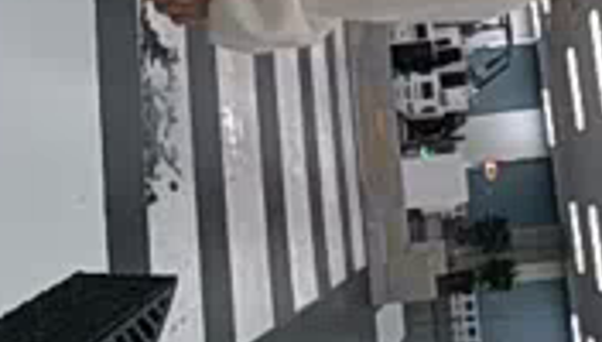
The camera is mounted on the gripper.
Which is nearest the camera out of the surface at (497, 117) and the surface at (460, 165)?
the surface at (460, 165)
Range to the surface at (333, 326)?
approximately 4.98 m
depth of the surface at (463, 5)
approximately 0.77 m
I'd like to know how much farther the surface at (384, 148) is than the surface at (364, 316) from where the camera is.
approximately 1.26 m
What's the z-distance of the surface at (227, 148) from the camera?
approximately 3.30 m
